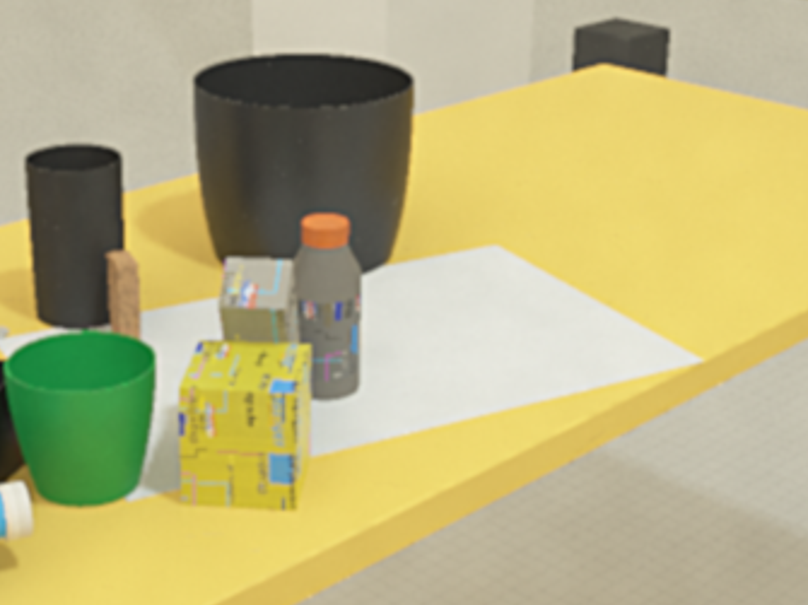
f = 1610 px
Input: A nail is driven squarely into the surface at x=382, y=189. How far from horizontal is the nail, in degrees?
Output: 5°
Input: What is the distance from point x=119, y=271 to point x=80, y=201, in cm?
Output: 5.8 centimetres
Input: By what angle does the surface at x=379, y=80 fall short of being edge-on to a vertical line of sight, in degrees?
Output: 0°
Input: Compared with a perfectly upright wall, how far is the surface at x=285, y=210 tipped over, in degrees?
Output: 6°
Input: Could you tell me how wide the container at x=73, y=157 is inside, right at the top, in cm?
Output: 6.8 centimetres
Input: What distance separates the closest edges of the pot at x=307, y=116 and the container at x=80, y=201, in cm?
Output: 9.1 centimetres
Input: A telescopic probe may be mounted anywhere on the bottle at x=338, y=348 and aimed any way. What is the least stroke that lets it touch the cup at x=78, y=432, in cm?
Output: 13.0 centimetres
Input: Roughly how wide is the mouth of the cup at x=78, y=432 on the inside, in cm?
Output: 8.6 centimetres
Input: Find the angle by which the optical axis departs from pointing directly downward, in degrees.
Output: 68°
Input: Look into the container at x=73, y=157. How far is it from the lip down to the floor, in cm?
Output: 11.8 centimetres
